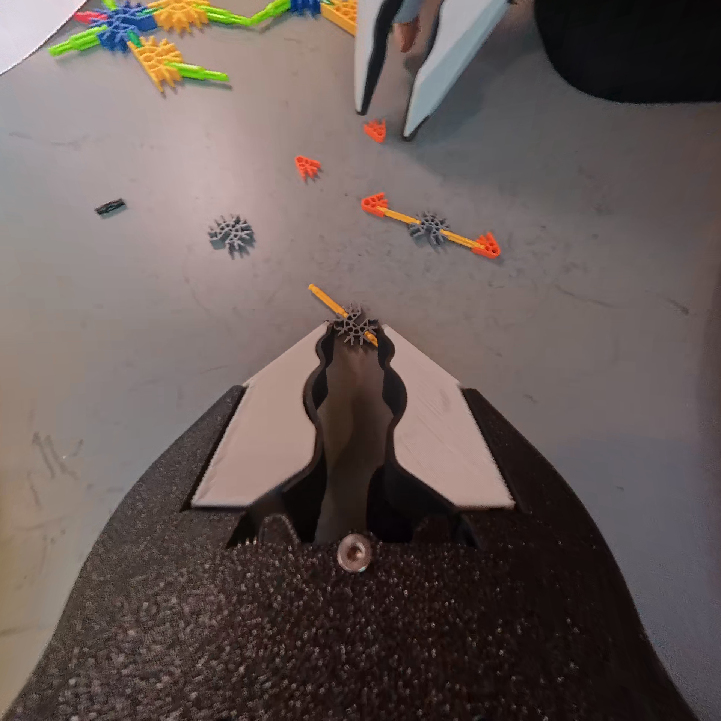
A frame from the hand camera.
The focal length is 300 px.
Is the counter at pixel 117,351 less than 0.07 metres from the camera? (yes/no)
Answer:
No
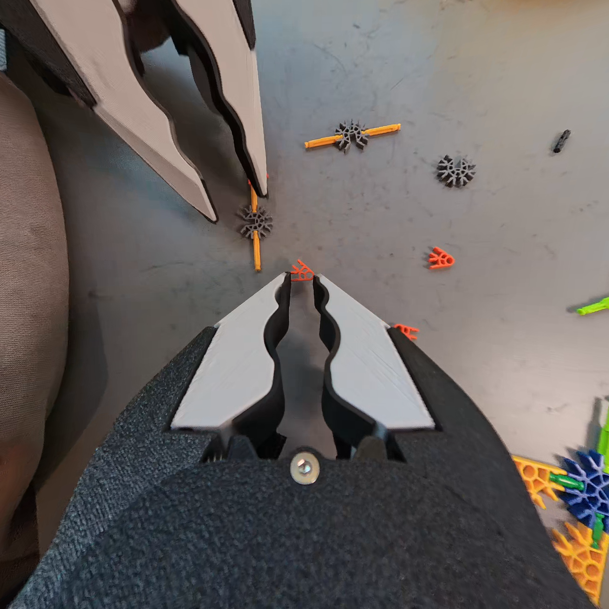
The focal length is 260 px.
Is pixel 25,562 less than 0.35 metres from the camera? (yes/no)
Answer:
Yes
